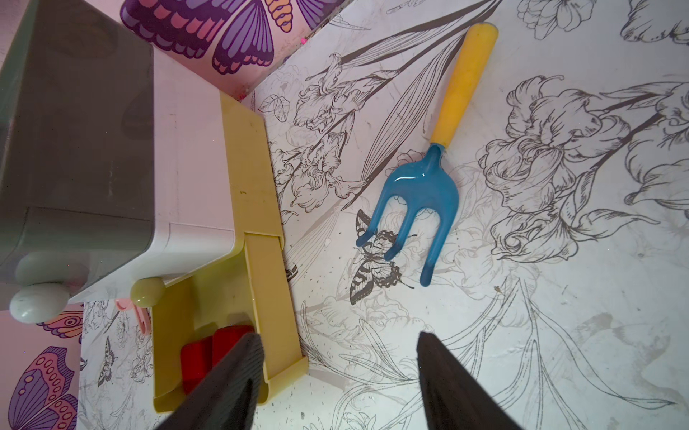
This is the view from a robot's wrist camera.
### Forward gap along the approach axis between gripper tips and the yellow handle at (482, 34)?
18.4 centimetres.

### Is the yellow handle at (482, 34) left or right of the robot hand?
Right.

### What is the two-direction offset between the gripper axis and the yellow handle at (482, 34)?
Right: 12.0 centimetres, then up: 12.1 centimetres.

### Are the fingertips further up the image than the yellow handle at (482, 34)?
No.

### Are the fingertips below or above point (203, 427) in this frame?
Above.

